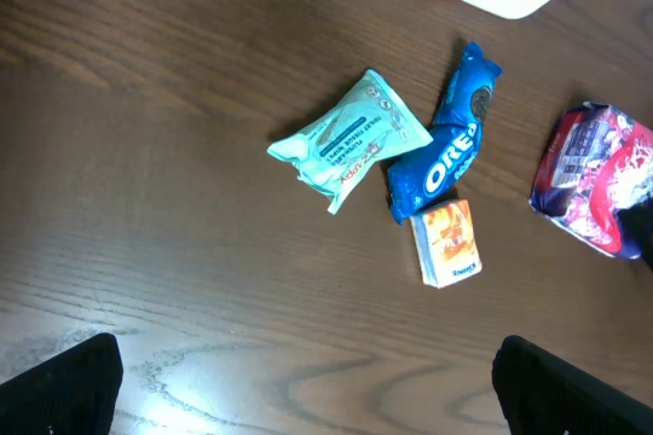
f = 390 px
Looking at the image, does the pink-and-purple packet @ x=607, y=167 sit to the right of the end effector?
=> yes
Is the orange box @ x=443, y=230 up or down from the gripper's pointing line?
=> down
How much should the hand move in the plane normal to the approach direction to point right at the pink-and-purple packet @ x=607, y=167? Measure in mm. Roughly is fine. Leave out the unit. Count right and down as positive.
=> (299, 51)
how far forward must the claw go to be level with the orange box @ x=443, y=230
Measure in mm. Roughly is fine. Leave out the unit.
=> 249
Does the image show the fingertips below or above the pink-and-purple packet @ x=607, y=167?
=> below
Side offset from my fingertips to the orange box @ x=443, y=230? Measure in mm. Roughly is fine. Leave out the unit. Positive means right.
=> 127
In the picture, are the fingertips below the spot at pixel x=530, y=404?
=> no
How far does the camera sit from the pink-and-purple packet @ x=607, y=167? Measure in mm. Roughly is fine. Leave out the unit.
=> 384
